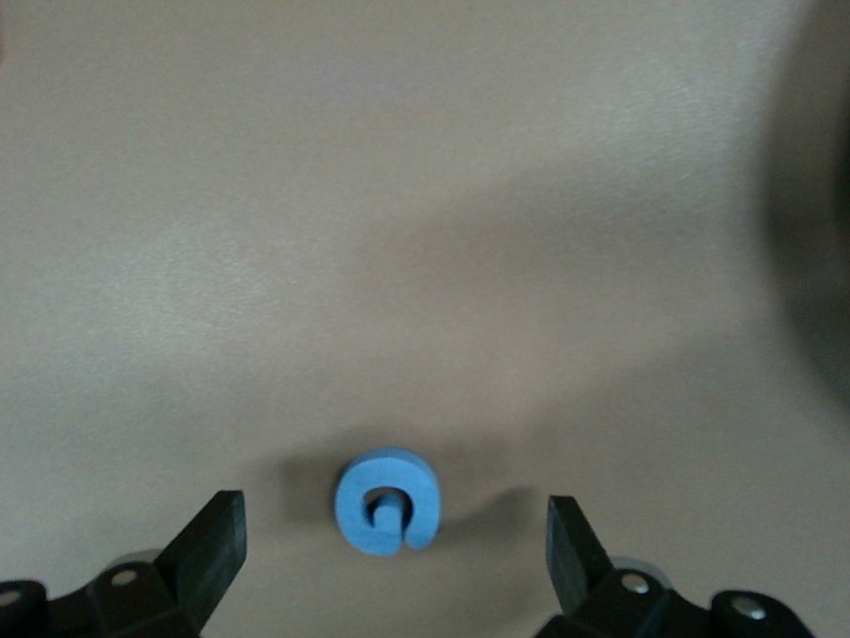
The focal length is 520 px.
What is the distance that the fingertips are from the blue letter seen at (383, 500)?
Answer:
Something like 1.1cm.
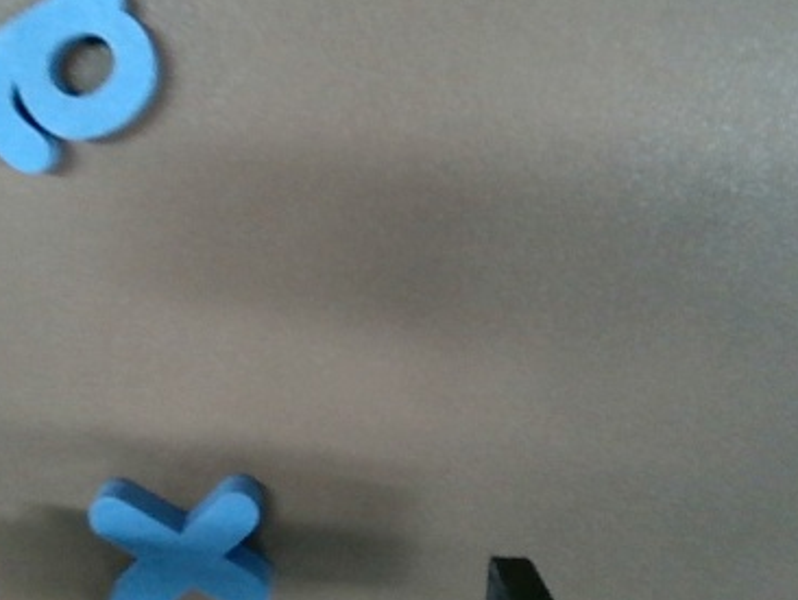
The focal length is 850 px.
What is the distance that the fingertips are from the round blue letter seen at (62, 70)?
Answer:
Something like 10.4cm.
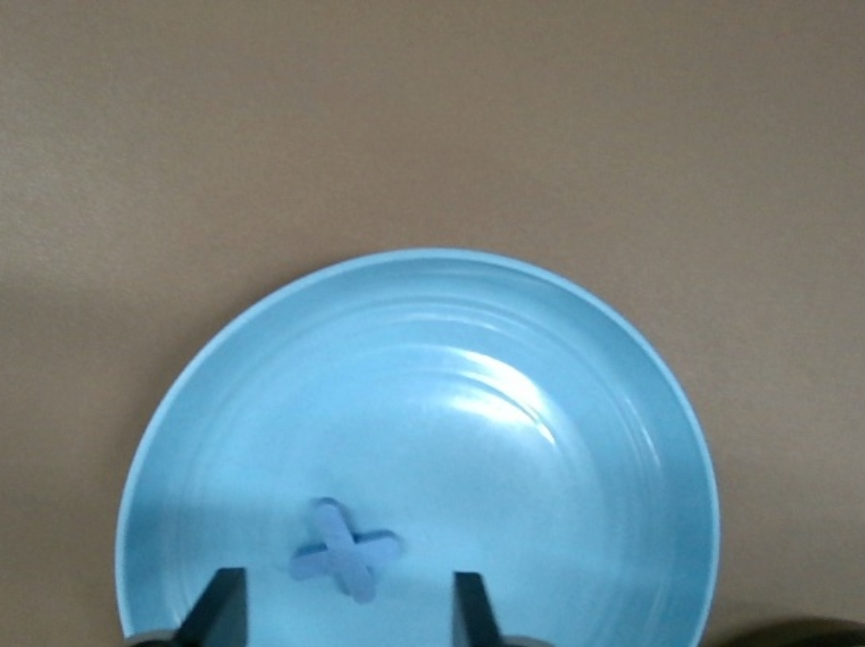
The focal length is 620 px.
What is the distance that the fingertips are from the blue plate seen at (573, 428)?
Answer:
Something like 10.5cm.
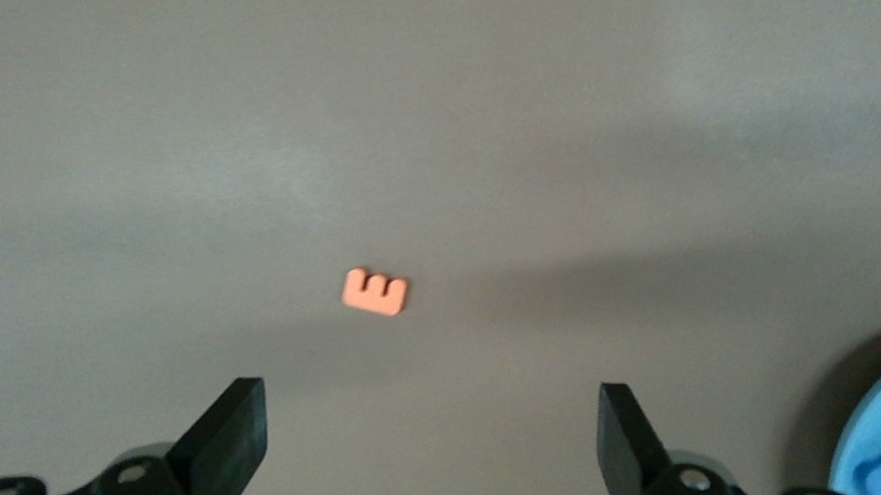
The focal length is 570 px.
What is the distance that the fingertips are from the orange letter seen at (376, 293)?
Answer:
Something like 14.9cm.
